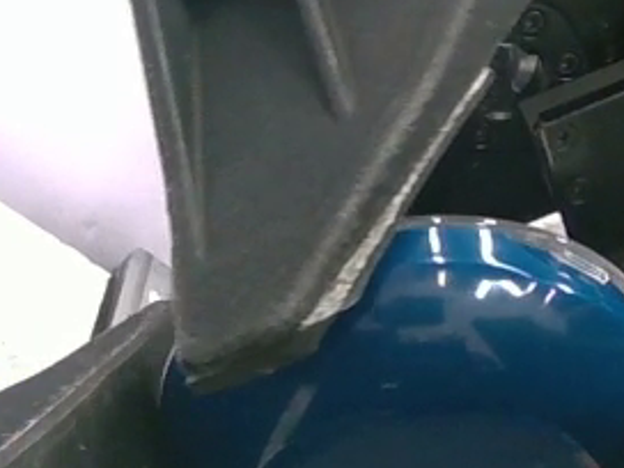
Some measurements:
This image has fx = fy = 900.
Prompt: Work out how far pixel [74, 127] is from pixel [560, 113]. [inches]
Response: 24.3 inches

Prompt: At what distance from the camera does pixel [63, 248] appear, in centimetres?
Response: 73.4 centimetres

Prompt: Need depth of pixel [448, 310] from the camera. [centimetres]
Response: 10.3 centimetres

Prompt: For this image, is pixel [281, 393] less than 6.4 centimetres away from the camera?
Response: no

